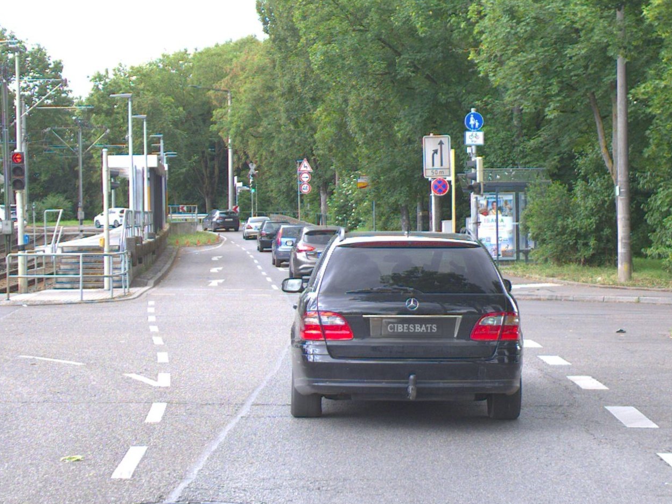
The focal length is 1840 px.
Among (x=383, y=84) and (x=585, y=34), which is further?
(x=383, y=84)

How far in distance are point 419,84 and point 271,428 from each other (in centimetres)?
4828

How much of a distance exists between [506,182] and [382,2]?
369 inches

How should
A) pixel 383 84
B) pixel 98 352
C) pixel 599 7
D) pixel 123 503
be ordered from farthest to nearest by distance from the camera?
pixel 383 84 > pixel 599 7 > pixel 98 352 > pixel 123 503

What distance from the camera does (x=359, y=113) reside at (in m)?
70.1

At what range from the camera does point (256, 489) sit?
10.8 m

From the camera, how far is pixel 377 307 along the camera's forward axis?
13.2m

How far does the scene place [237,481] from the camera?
442 inches

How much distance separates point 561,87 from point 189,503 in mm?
35060

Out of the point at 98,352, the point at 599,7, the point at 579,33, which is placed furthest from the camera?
the point at 579,33

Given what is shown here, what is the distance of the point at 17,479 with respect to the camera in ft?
36.4

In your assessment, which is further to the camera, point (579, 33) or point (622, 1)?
point (579, 33)

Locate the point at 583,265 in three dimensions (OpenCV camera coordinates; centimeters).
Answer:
(636, 33, 4743)

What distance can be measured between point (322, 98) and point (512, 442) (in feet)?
181

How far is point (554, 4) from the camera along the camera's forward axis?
4421 cm

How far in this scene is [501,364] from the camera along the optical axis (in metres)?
13.1

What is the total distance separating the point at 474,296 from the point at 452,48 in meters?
46.7

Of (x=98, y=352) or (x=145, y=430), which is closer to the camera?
(x=145, y=430)

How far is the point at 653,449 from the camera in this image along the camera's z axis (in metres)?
13.0

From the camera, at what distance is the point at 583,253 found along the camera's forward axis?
48.4 meters

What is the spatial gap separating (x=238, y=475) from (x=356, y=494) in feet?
3.17

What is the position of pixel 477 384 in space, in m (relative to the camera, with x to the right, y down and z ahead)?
(1.00, 0.92, 13.01)

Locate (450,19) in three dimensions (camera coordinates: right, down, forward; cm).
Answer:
(350, -705, 5630)
